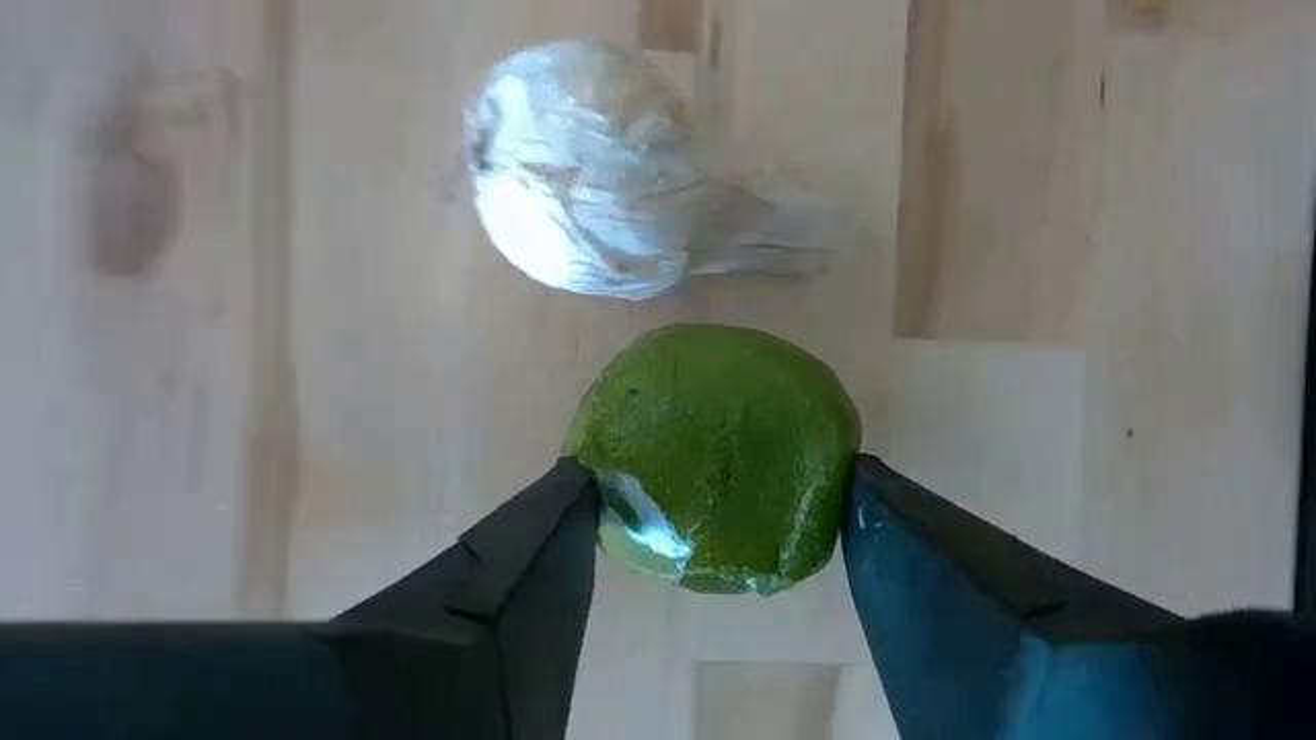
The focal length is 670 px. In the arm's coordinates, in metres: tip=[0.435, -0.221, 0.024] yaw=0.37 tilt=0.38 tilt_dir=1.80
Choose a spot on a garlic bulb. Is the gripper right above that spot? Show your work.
Garlic bulb: at (609, 214)
Where the gripper would land: (723, 492)
Error right in the image ≈ -0.018 m
Error up in the image ≈ 0.042 m
Image right, in the arm's axes = (cos(yaw), sin(yaw)) = (cos(0.37), sin(0.37)) = (0.932, 0.362)
Image up, in the arm's axes = (-sin(yaw), cos(yaw)) = (-0.362, 0.932)
Move = error right × image right + error up × image up = -0.018 × (0.932, 0.362) + 0.042 × (-0.362, 0.932) = (-0.032, 0.033) m
Target = tip + move = (0.435, -0.221) + (-0.032, 0.033) = (0.403, -0.188) m
Length of the move = √((-0.032)² + 0.033²) = 0.046 m
Lined up (within 0.02 m)? 0.046 ≥ 0.02, so no
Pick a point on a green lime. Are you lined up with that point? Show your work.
Green lime: at (714, 428)
Where the gripper would land: (723, 492)
Error right in the image ≈ -0.002 m
Error up in the image ≈ 0.011 m
Image right, in the arm's axes = (cos(yaw), sin(yaw)) = (cos(0.37), sin(0.37)) = (0.932, 0.362)
Image up, in the arm's axes = (-sin(yaw), cos(yaw)) = (-0.362, 0.932)
Move = error right × image right + error up × image up = -0.002 × (0.932, 0.362) + 0.011 × (-0.362, 0.932) = (-0.006, 0.010) m
Target = tip + move = (0.435, -0.221) + (-0.006, 0.010) = (0.429, -0.211) m
Length of the move = √((-0.006)² + 0.010²) = 0.012 m
Lined up (within 0.02 m)? 0.012 < 0.02, so yes
